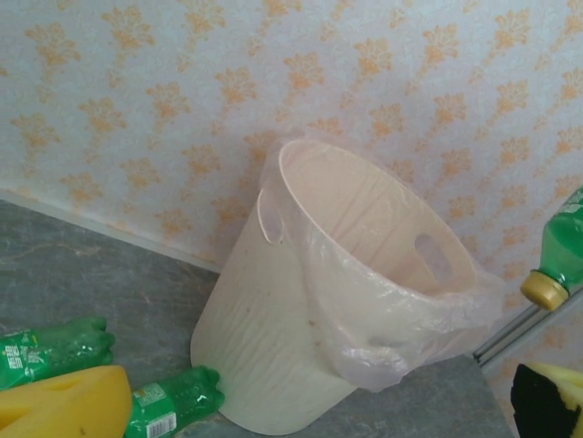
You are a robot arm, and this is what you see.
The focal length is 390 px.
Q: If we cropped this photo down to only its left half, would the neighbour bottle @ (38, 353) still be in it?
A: yes
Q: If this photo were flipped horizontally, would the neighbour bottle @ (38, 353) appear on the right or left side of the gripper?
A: right
